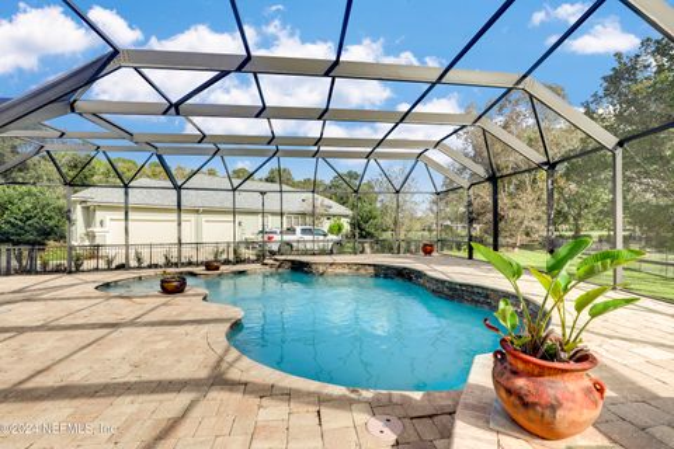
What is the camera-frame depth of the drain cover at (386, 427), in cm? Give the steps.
Edge pixels: (366, 427), (403, 427)
Physical size across the line of sight ≈ 28.2 cm
Apparent size = 403 - 366 = 37 px
Focal length ≈ 310 px
Depth = focal length · physical size / apparent size = 310 · 28.2 / 37 = 236.3 cm
